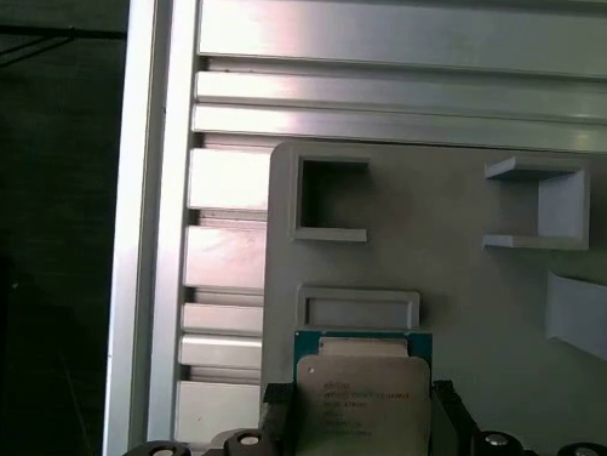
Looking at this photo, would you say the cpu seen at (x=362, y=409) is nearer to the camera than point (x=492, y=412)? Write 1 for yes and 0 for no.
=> 1
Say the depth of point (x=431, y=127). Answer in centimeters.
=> approx. 24.3 cm
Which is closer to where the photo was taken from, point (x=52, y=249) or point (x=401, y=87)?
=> point (x=401, y=87)
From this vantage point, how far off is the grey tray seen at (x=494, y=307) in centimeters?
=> approx. 23.5 cm
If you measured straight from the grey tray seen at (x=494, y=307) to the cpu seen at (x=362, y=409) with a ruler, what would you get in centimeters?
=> approx. 11.4 cm
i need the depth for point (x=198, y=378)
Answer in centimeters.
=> approx. 25.5 cm
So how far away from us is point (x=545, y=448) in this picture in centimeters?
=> approx. 23.4 cm
